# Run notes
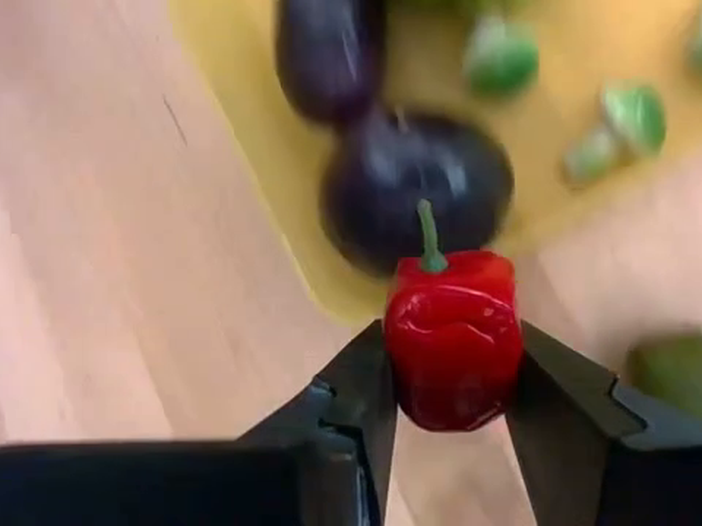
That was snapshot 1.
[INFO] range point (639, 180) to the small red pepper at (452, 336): 13.3 centimetres
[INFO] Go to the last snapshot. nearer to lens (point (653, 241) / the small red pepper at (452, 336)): the small red pepper at (452, 336)
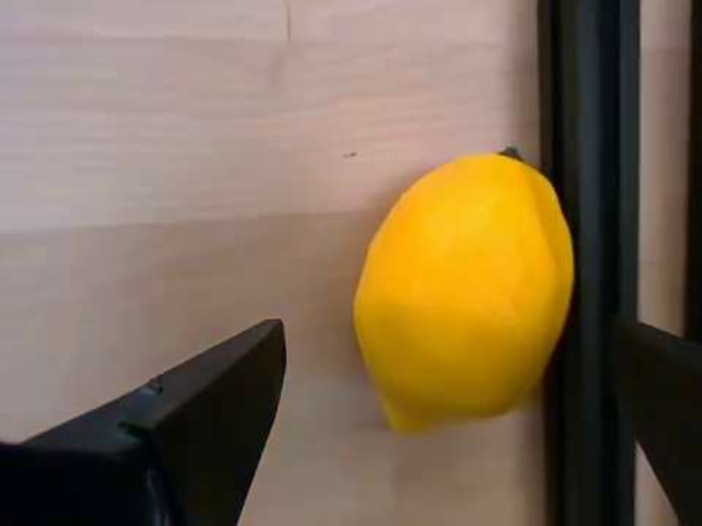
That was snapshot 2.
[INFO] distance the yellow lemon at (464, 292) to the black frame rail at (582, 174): 6.4 centimetres
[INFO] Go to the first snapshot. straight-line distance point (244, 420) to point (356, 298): 7.9 centimetres
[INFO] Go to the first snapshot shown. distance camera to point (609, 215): 17.6 centimetres
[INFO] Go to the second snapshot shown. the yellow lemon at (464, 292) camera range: 10.0 centimetres
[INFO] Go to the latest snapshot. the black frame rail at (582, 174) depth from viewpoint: 13.3 centimetres
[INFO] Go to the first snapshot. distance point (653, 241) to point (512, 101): 7.9 centimetres
